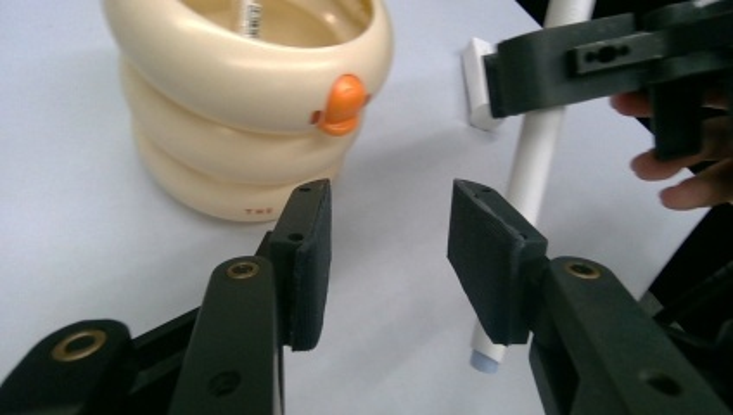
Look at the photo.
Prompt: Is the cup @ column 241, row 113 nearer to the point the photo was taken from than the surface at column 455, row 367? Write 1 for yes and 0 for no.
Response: 1

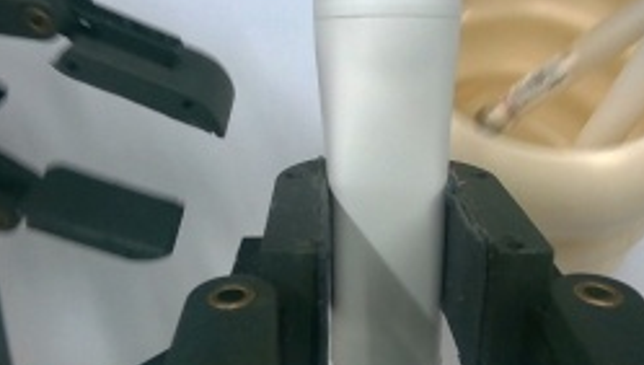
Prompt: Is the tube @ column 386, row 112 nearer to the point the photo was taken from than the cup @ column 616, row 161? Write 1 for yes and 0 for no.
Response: 1

